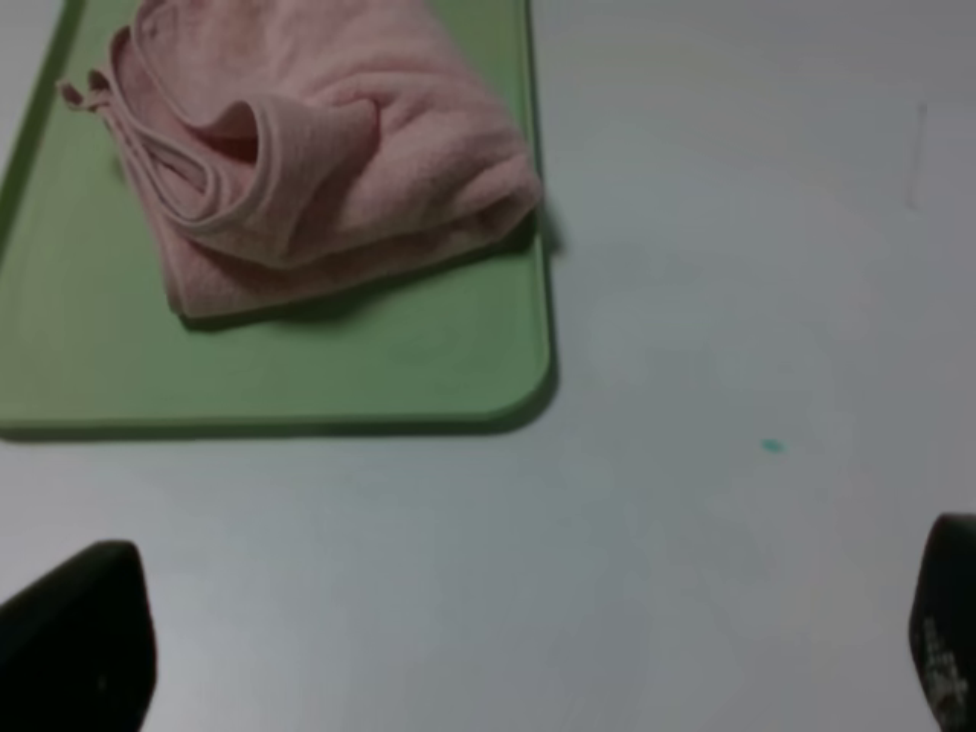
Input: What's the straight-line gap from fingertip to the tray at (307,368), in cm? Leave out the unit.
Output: 32.1
